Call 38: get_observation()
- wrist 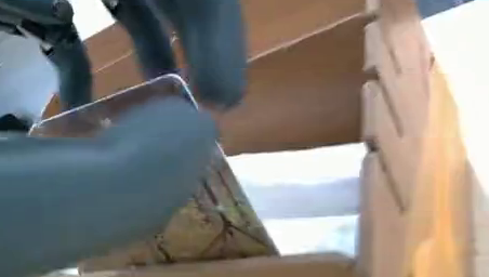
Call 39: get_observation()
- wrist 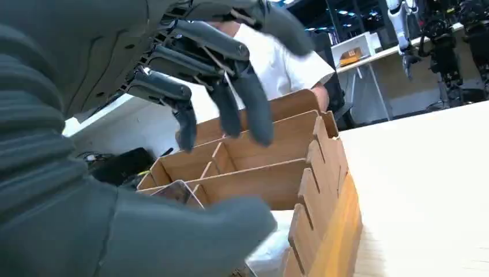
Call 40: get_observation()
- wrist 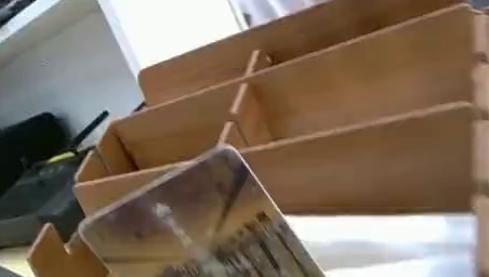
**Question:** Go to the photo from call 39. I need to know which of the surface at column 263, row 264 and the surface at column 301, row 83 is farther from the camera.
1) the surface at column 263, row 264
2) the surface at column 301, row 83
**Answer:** 2) the surface at column 301, row 83

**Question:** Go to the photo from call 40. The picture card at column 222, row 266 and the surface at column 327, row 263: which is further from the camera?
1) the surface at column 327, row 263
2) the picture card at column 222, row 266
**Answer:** 1) the surface at column 327, row 263

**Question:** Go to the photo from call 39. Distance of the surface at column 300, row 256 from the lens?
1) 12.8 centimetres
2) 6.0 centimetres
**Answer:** 1) 12.8 centimetres

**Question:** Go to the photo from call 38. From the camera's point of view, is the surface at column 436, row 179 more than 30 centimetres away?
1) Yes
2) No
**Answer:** 2) No

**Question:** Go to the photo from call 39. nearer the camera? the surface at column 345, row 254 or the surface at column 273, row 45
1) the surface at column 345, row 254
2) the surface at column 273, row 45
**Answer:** 1) the surface at column 345, row 254

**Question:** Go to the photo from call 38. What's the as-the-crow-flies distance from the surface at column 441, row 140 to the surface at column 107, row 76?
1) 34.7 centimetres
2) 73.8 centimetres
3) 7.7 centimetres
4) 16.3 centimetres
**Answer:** 4) 16.3 centimetres

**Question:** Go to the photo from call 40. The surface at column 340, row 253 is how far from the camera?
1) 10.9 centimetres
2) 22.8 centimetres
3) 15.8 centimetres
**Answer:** 3) 15.8 centimetres

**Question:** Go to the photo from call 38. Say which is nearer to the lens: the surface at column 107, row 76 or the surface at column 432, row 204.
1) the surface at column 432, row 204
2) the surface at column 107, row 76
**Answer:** 1) the surface at column 432, row 204

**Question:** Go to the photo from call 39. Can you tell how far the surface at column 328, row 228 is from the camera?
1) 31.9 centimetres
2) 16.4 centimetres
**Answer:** 2) 16.4 centimetres

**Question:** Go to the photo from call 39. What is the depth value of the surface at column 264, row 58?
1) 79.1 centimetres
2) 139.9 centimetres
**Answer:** 1) 79.1 centimetres

